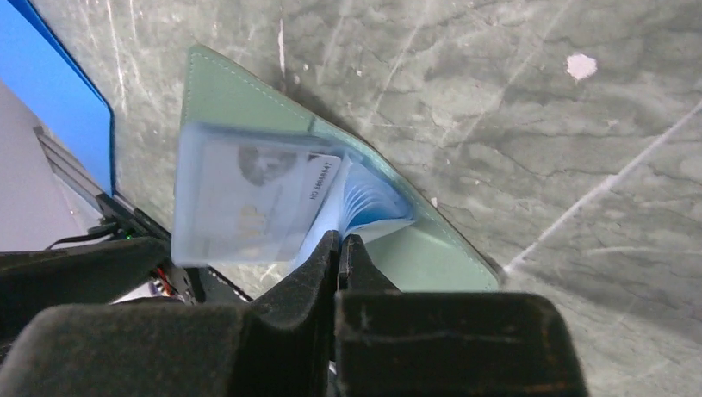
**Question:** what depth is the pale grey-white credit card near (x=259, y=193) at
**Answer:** Roughly 16.6 cm

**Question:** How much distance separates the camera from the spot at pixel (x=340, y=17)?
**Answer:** Roughly 13.9 cm

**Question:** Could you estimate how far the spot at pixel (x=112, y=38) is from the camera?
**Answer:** Roughly 26.8 cm

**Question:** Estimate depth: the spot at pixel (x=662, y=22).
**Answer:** Roughly 8.4 cm

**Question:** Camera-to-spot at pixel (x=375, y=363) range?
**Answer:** Roughly 3.0 cm

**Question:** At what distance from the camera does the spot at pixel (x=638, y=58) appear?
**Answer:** Roughly 8.9 cm

